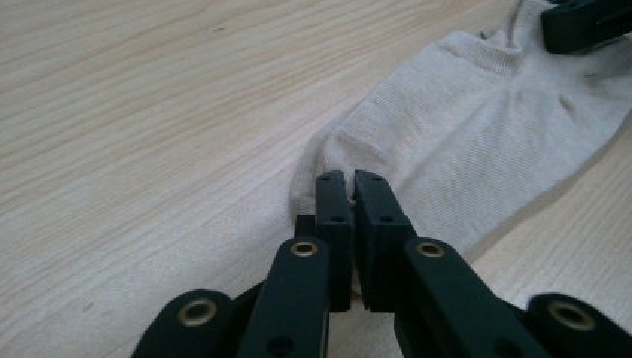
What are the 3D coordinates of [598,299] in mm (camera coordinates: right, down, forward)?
(102, 43, 116)

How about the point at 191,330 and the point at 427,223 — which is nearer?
the point at 191,330

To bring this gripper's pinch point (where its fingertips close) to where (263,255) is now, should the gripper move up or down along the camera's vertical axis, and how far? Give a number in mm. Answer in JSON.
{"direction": "down", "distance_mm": 20}

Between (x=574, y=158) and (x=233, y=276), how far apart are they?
143 millimetres

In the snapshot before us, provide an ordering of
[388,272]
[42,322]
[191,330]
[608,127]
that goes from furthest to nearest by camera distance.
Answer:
[608,127]
[42,322]
[388,272]
[191,330]

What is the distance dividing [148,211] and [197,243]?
2.4 centimetres

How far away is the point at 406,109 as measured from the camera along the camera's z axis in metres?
0.139

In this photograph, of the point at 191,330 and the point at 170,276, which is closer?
the point at 191,330

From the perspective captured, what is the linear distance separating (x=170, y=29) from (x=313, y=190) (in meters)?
0.133

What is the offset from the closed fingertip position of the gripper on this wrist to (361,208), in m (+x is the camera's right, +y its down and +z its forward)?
(0.003, 0.000, -0.027)

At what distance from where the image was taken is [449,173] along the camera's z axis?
117mm

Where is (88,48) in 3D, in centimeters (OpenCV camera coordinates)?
(-11.6, -6.7, 16.4)

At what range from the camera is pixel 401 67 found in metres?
0.159

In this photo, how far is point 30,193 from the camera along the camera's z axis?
0.399 ft

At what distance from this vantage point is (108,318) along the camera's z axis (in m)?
0.102

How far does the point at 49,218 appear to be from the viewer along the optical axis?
117mm

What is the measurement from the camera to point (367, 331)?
0.106 meters

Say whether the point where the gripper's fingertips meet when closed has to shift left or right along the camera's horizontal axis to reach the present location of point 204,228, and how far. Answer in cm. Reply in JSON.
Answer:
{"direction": "left", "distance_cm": 5.1}

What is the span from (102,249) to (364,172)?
0.095 meters

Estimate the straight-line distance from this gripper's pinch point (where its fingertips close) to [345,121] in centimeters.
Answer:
3.4

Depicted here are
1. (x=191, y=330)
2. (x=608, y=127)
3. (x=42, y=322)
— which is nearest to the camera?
(x=191, y=330)

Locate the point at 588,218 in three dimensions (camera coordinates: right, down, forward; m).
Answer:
(0.113, 0.016, 0.133)

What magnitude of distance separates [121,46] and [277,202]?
0.399 ft

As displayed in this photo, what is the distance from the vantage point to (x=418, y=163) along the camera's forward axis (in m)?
0.123

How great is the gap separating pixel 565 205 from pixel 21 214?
0.694 ft

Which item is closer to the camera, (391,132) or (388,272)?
(388,272)

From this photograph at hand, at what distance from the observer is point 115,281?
0.108 metres
